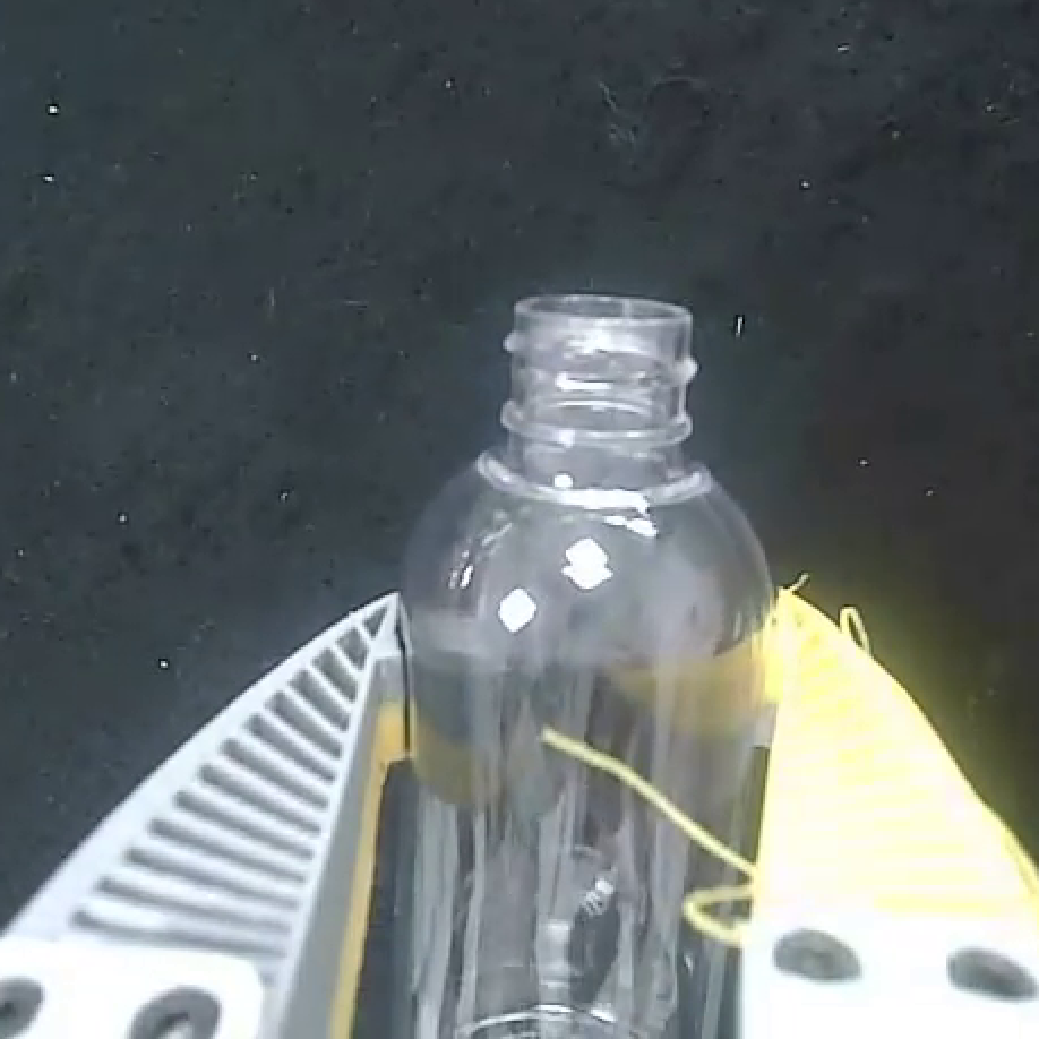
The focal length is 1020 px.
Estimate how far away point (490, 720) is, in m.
0.109
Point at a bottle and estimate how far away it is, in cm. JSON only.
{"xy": [587, 580], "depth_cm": 10.9}
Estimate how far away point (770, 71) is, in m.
0.190
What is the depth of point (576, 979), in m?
0.114
